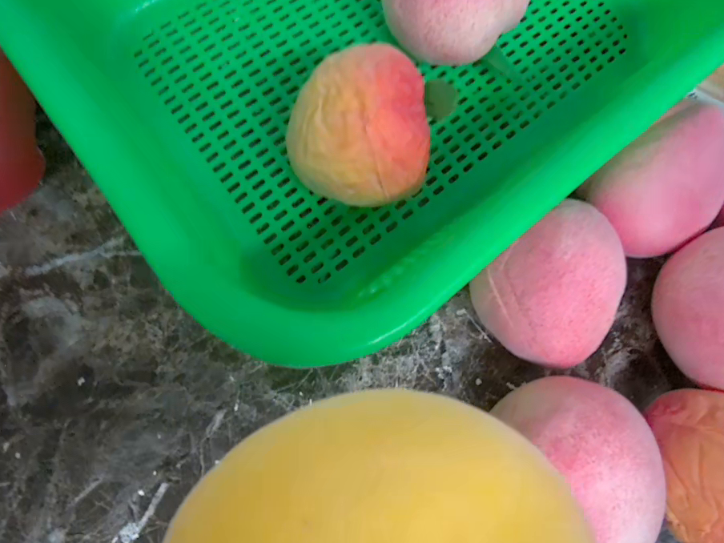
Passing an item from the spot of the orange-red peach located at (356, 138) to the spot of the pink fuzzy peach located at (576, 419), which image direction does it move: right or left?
right

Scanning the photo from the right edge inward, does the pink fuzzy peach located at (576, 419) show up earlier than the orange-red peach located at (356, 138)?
yes

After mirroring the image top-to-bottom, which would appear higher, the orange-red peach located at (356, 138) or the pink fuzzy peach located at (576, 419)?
the pink fuzzy peach

